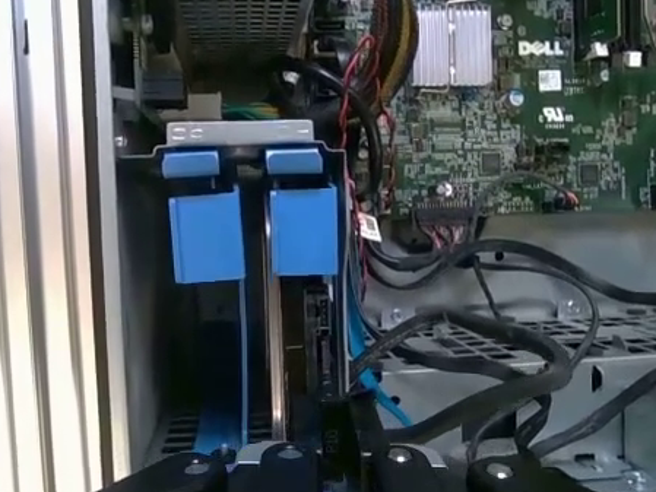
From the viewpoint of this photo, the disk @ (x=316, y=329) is 183 millimetres away.
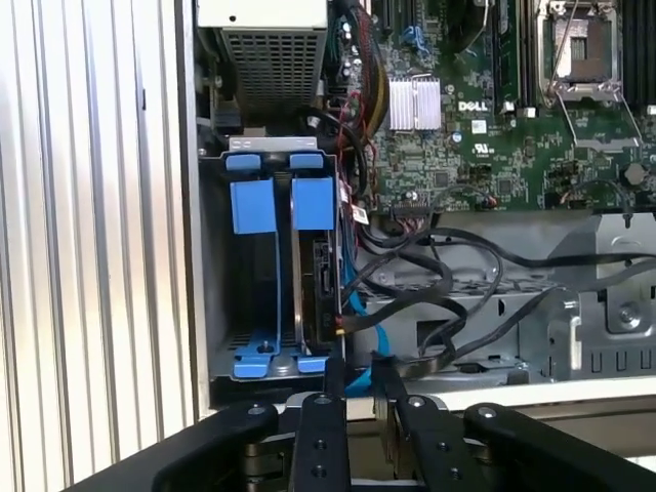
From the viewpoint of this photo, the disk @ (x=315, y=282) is 211 millimetres away.
